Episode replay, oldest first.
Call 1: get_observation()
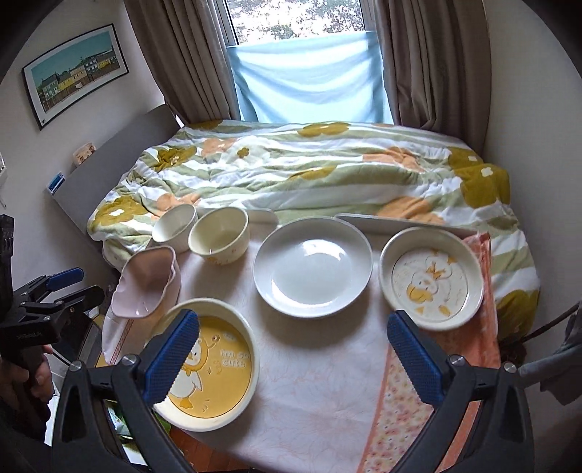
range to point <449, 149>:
0.76 m
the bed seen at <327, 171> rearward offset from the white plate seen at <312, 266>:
0.34 m
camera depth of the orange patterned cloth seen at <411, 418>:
0.19 m
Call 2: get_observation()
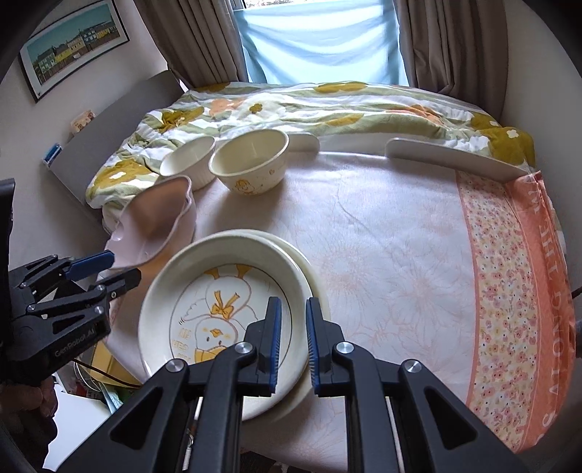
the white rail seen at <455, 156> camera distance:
0.25 m
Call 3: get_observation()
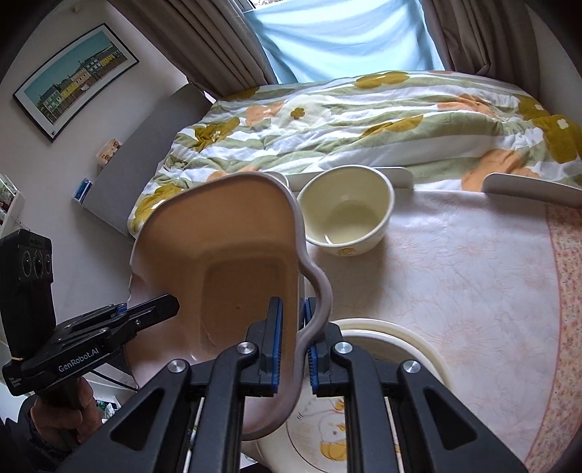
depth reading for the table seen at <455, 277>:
0.19 m
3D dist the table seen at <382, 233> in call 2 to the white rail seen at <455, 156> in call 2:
0.19 m
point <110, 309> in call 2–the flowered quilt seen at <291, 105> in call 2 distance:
0.98 m
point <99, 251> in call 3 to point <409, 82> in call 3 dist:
1.56 m
